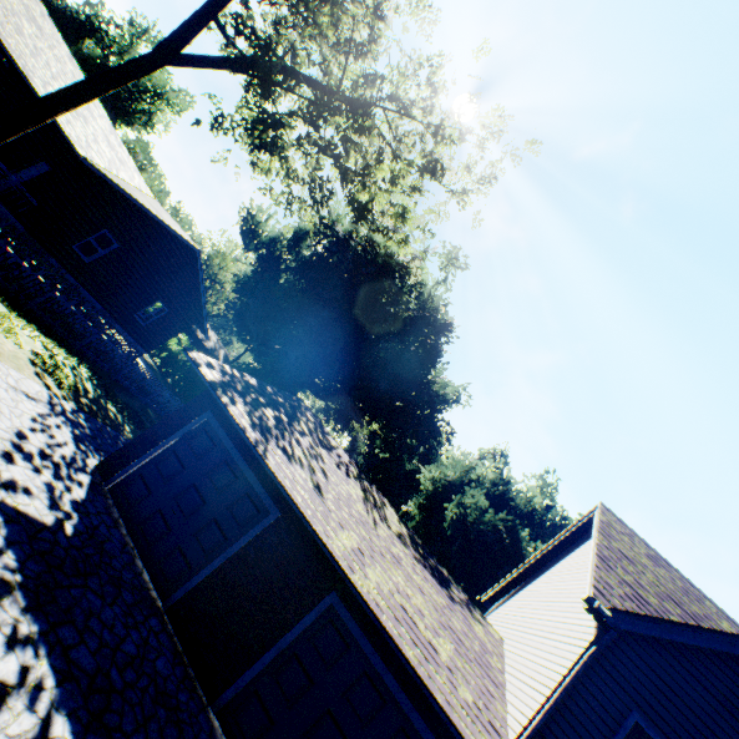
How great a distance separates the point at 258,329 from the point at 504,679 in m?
28.4

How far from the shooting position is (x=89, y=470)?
9590 mm

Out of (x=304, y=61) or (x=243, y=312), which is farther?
(x=243, y=312)

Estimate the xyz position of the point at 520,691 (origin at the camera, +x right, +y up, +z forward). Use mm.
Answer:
(3178, -6800, 8694)

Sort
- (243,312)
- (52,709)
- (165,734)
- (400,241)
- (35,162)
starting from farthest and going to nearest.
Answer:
(243,312) → (35,162) → (400,241) → (165,734) → (52,709)

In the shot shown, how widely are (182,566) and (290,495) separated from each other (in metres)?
3.22

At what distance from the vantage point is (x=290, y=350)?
119 ft

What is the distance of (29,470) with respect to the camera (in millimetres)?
7383

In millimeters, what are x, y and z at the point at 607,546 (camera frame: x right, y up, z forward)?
(6369, -4738, 10983)

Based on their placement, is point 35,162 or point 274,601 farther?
point 35,162

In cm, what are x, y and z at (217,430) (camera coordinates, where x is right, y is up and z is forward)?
(-401, -160, 1042)

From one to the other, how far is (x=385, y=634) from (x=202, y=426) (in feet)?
21.7

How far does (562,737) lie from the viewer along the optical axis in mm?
7374

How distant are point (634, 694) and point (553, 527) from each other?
134ft

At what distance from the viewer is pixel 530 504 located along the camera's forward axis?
4693cm

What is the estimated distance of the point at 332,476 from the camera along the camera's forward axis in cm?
1148

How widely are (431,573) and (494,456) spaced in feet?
135

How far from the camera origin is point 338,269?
108 ft

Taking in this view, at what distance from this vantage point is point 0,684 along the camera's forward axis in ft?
14.3

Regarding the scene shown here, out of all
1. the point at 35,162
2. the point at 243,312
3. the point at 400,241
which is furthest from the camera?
the point at 243,312

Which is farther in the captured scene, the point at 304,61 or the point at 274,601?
the point at 304,61

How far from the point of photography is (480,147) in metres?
16.0

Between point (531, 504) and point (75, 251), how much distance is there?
161 feet
